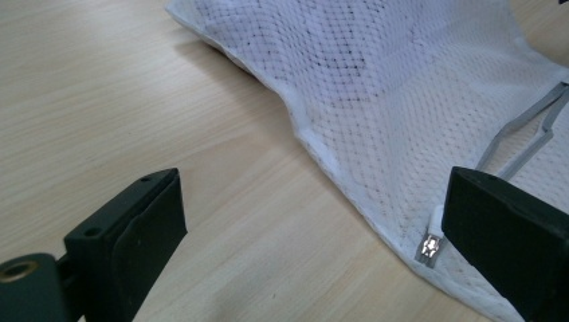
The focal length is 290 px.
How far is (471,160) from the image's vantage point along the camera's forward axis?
0.687ft

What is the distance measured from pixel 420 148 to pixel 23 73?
30.9 centimetres

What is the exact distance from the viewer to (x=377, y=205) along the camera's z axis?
182 millimetres

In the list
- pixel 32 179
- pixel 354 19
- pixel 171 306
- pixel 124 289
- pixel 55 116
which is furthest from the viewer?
pixel 354 19

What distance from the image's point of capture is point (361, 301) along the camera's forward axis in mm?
155

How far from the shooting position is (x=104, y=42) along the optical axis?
0.841ft

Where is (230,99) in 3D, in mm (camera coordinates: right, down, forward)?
(-43, -49, 231)

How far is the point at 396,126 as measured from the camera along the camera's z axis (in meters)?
0.214

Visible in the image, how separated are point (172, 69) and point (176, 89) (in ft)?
0.084

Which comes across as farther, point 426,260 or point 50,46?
point 50,46

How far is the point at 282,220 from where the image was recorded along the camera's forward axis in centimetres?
17.7

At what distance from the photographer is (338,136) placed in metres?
0.202

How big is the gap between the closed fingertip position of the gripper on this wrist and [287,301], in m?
0.076

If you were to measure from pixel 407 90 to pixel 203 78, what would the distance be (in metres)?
0.168

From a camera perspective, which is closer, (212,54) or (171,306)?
(171,306)

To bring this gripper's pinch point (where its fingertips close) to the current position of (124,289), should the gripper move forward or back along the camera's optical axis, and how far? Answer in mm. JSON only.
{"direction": "back", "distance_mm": 49}

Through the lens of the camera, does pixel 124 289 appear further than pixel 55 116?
No

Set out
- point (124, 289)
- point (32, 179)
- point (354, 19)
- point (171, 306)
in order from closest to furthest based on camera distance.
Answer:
point (124, 289) < point (171, 306) < point (32, 179) < point (354, 19)

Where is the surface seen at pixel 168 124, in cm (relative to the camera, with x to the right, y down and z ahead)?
(-8.4, -2.7, 21.1)

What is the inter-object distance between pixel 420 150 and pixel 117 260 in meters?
0.202

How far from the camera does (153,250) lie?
78mm

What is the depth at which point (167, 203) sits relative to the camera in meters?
0.085

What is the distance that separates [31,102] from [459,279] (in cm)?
30.5

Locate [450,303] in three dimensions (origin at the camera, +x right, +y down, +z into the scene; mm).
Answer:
(91, 78, 159)

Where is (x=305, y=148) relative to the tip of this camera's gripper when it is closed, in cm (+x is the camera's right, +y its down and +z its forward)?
(0.4, -1.6, 8.5)

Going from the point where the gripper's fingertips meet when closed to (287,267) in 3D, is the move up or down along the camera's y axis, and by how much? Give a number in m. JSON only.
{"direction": "down", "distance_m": 0.052}

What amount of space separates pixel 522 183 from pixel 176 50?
294 mm
